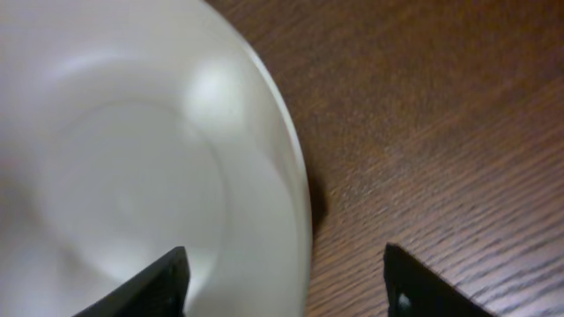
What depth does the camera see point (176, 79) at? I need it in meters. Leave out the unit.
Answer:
0.141
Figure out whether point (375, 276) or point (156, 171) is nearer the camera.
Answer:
point (375, 276)
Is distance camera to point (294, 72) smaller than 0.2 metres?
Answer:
Yes
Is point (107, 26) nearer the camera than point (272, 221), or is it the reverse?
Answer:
point (272, 221)
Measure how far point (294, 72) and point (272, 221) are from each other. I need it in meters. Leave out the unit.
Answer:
0.075
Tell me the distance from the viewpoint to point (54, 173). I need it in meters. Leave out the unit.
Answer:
0.160
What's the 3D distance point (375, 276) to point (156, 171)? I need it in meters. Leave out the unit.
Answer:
0.120
